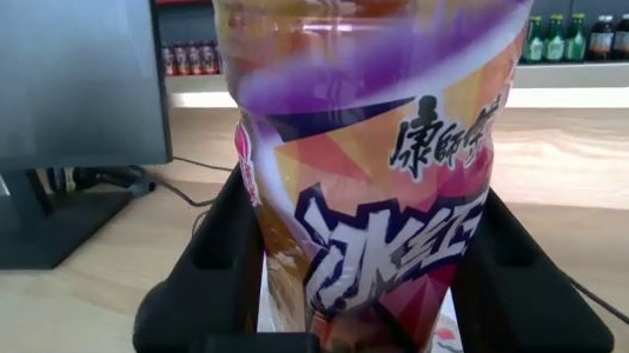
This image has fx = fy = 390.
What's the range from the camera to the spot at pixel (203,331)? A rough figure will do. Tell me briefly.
Maybe 7 centimeters.
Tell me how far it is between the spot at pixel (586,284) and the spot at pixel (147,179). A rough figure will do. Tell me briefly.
Estimated: 60 centimeters.
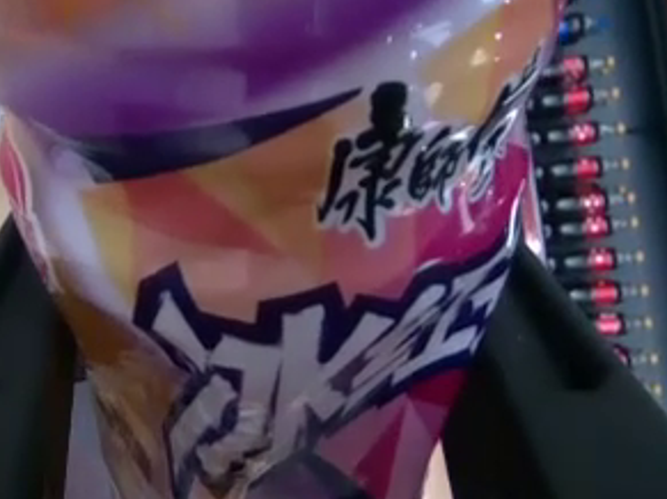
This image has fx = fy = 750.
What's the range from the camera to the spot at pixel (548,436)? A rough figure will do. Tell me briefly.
Maybe 8 centimeters.
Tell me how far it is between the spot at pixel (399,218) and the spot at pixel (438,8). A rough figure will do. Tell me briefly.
Estimated: 2 centimeters.
